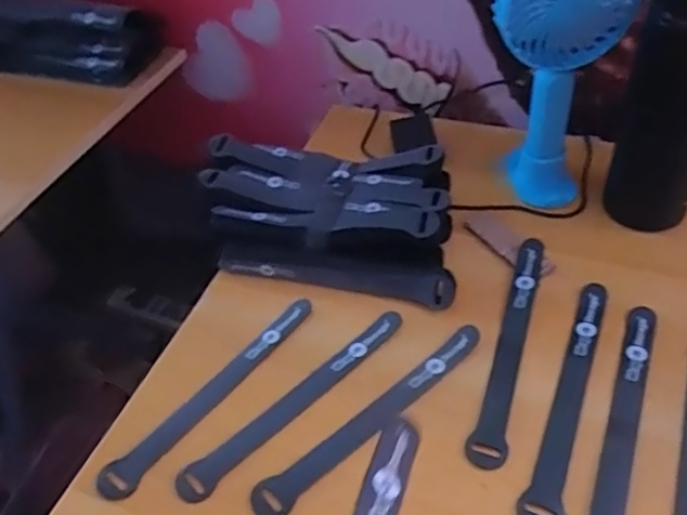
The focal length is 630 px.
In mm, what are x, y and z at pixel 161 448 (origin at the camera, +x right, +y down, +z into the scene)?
(-125, 132, 438)

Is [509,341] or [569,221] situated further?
[569,221]

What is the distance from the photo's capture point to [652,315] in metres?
0.48

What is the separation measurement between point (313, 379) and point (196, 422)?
0.09m

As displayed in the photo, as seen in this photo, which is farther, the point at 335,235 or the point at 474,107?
the point at 474,107

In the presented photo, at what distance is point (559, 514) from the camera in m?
0.38

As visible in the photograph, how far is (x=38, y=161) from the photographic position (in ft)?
2.05

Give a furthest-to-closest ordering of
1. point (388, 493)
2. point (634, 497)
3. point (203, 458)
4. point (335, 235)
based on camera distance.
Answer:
point (335, 235) > point (203, 458) > point (634, 497) > point (388, 493)

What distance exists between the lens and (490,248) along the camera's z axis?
54.6 cm

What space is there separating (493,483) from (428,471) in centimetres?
4.1

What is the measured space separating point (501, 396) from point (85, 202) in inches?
36.06

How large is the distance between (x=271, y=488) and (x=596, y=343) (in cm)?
25.7

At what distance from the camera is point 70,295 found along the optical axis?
3.949 feet

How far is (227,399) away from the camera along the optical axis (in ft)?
1.51

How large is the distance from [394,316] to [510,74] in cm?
33.7

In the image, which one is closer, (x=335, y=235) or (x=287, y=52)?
(x=335, y=235)

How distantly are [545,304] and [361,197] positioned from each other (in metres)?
0.18

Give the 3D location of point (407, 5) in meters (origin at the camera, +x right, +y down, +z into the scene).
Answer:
(0.070, -0.274, 0.691)

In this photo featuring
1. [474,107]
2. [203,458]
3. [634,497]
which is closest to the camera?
[634,497]

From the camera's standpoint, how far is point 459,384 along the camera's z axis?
1.486ft

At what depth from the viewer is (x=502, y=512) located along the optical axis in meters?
0.38

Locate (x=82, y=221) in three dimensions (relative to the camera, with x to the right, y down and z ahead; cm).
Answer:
(-47.0, -6.5, 114.4)

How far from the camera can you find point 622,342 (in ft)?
1.54
